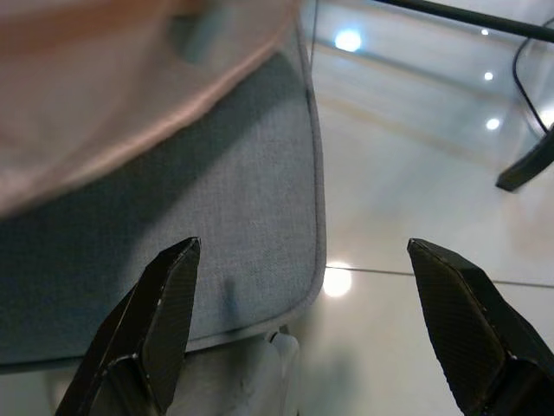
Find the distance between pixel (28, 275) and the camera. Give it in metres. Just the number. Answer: 0.172
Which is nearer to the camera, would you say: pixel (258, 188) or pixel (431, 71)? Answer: pixel (258, 188)
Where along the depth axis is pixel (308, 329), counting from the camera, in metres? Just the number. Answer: 0.490
